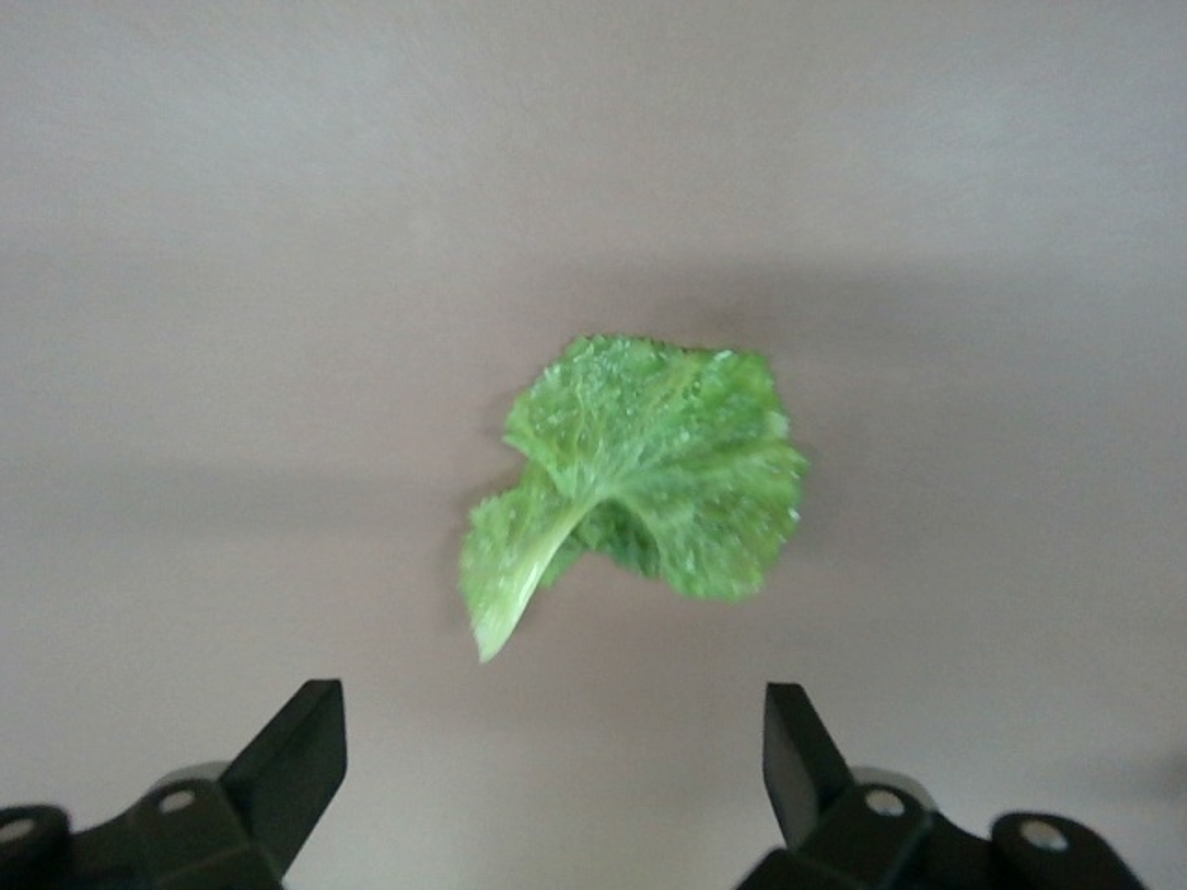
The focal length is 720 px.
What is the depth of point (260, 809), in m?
0.116
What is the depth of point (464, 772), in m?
0.377
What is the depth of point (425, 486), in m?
0.324
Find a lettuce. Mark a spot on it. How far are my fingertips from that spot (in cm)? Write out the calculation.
Where the fingertips would meet: at (554, 724), depth ~ 16.4 cm
Lettuce: at (664, 468), depth ~ 30.8 cm
Ahead = object depth - fingertip depth = 30.8 - 16.4 = 14.4 cm
Right of the fingertips ~ 3.8 cm
Down from the fingertips ~ -5.6 cm
Straight-line distance = sqrt(ahead**2 + right**2 + down**2) = sqrt(14.4**2 + 3.8**2 + (-5.6)**2) = 15.9 cm
